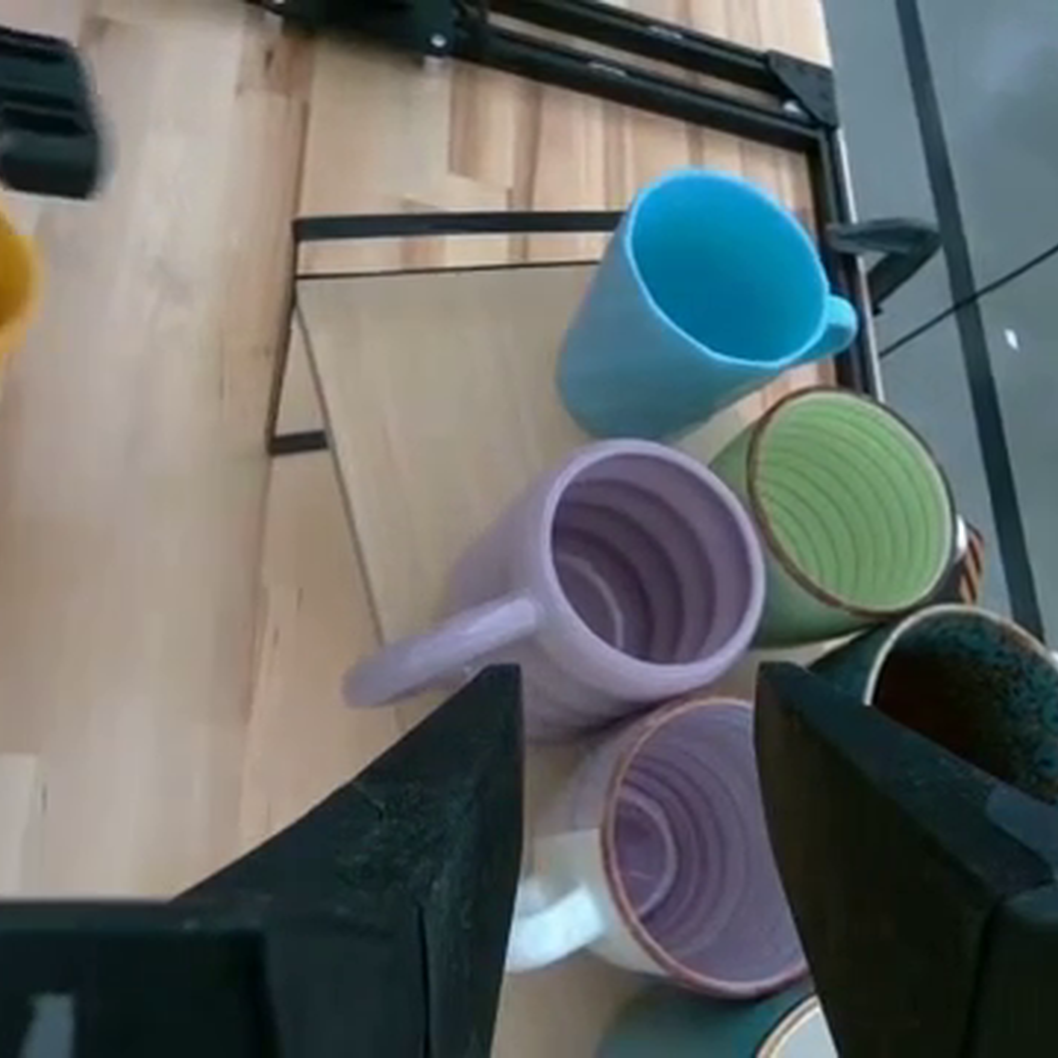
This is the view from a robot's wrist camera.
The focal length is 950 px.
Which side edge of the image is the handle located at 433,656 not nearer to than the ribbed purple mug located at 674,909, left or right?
Right.

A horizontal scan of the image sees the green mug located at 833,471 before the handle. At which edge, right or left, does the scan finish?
Left.

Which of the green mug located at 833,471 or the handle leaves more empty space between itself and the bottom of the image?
The green mug.

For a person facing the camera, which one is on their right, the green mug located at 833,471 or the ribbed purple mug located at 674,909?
The ribbed purple mug.

